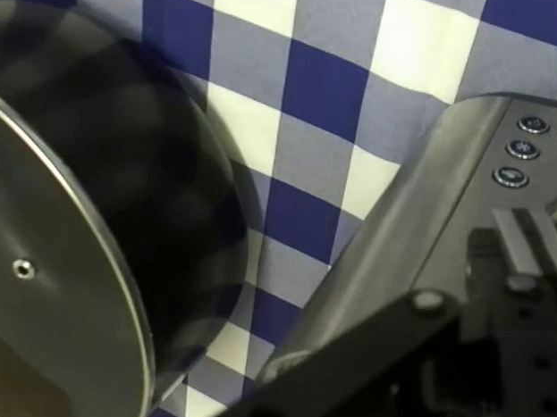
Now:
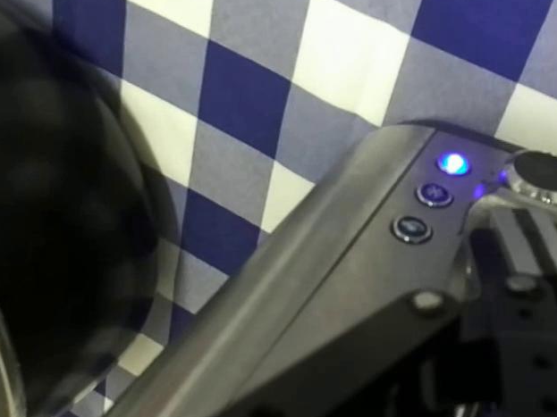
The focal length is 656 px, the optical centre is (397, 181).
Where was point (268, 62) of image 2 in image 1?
[348, 54]
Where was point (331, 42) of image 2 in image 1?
[406, 32]
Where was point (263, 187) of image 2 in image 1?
[343, 170]
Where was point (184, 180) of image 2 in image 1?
[268, 170]
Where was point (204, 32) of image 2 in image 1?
[287, 32]
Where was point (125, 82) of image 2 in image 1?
[212, 85]
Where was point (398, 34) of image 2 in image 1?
[468, 19]
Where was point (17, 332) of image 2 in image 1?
[149, 305]
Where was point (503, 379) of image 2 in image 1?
on the gripper
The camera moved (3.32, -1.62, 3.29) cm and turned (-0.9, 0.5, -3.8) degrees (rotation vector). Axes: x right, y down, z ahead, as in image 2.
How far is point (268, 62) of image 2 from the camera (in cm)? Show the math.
In image 1: (348, 54)
Lens distortion: small
Without the rotation = (348, 54) rotated by (0.9, -0.5, 3.8) degrees = (351, 40)
Shift in x = 351 - 268 = 83 px
Pixels from centre = 351 - 397 = -46 px
Depth = (focal length * move right - pixels from centre * move ahead) / shift = (656 * 3.32 - (-46) * 3.29) / 83 = (2177.92 - (-151.34)) / 83 = 2329.26 / 83 = 28.1 cm
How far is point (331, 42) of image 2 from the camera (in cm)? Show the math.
In image 1: (406, 32)
Lens distortion: small
Without the rotation = (406, 32) rotated by (0.9, -0.5, 3.8) degrees = (411, 22)
Shift in x = 411 - 331 = 80 px
Pixels from centre = 411 - 397 = 14 px
Depth = (focal length * move right - pixels from centre * move ahead) / shift = (656 * 3.32 - 14 * 3.29) / 80 = (2177.92 - 46.06) / 80 = 2131.86 / 80 = 26.6 cm
